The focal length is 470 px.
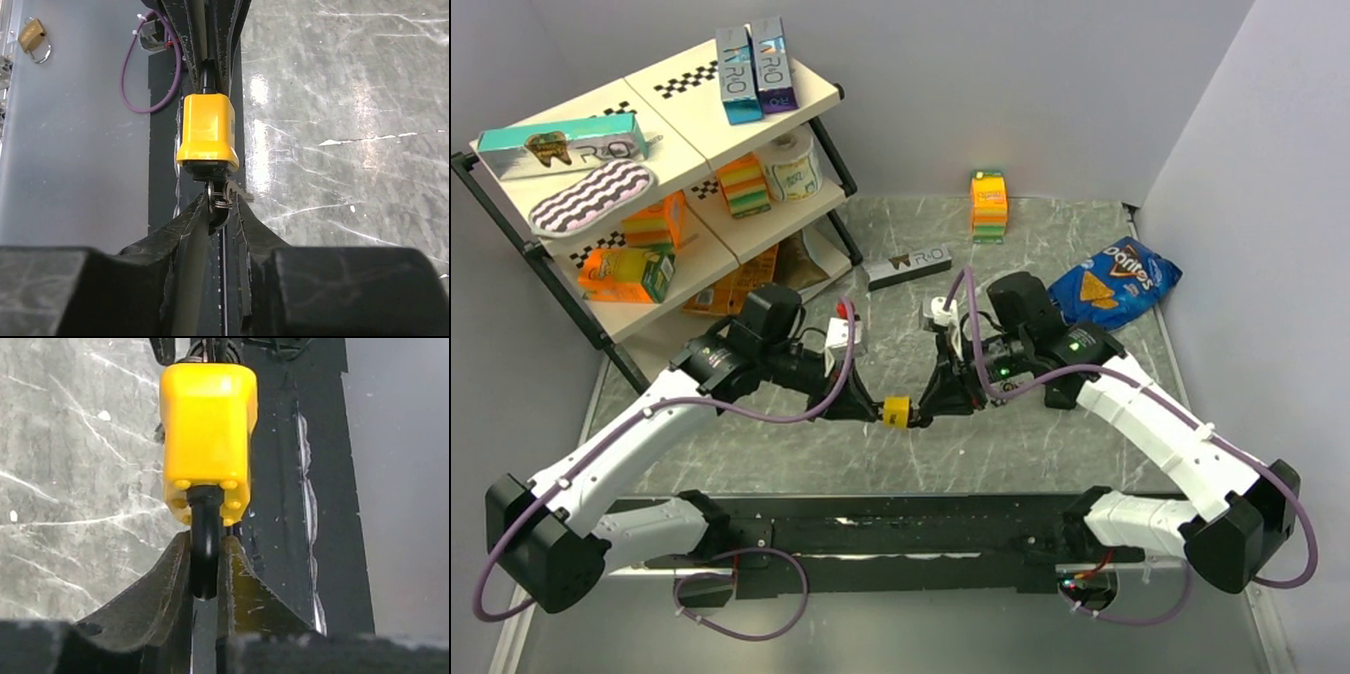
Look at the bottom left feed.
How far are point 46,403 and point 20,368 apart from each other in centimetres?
3.5

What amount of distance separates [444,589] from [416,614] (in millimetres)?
42

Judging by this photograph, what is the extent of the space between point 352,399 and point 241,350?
0.121 metres

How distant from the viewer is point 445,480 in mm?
467

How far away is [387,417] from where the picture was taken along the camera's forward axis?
0.465 m

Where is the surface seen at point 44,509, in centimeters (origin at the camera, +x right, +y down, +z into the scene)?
(-13.4, 0.3, 35.1)

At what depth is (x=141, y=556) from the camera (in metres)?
0.363

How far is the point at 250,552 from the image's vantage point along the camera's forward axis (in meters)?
0.388

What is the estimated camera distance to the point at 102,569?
1.156ft

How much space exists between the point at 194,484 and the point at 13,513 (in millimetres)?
264

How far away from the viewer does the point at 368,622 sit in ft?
1.313

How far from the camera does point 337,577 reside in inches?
15.83

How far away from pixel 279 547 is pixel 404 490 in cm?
14.6

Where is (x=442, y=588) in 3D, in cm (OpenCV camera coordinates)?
(20.2, 7.6, 43.2)

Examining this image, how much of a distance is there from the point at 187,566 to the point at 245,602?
1.00 inches

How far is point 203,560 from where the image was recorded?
11.9 cm

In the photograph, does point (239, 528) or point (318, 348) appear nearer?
point (239, 528)

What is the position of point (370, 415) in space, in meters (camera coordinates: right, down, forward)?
(0.145, -0.090, 0.460)

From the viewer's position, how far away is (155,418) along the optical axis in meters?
0.396

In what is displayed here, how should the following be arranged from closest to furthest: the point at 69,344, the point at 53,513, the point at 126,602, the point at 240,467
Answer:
the point at 126,602 → the point at 240,467 → the point at 53,513 → the point at 69,344

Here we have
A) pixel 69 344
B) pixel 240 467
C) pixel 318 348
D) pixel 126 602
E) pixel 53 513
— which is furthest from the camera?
pixel 318 348

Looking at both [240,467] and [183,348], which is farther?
[183,348]

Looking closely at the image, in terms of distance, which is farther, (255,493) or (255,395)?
(255,493)
